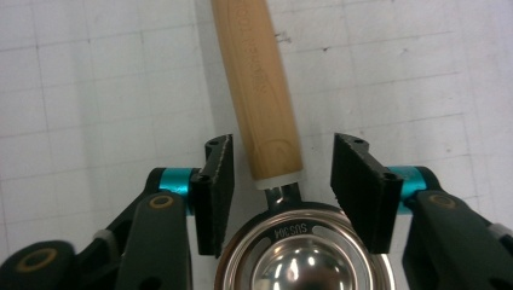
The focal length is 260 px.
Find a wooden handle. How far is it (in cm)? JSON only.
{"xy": [259, 88], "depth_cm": 10.0}
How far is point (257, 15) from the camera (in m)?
0.10
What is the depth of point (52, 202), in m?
0.11
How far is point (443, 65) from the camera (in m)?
0.12
